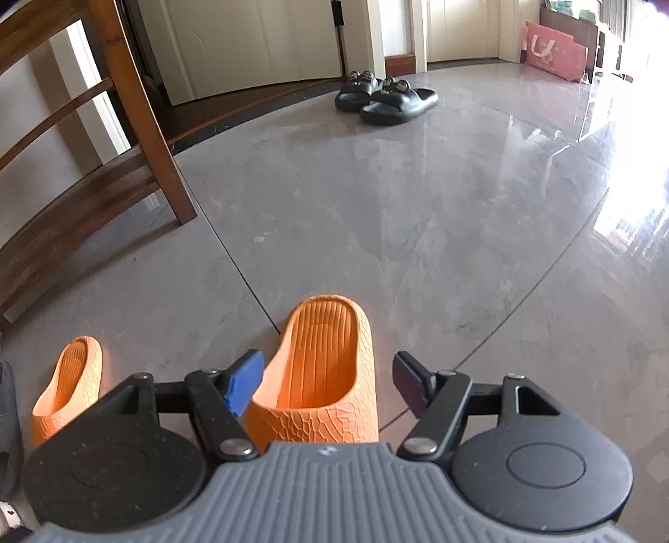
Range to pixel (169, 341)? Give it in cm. 33.7 cm
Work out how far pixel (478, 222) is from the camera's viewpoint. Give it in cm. 40.7 cm
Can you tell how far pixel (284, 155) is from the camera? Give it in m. 0.586 m
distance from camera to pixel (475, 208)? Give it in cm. 42.7 cm
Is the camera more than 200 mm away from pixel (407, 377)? no
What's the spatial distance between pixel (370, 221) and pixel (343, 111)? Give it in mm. 453 mm
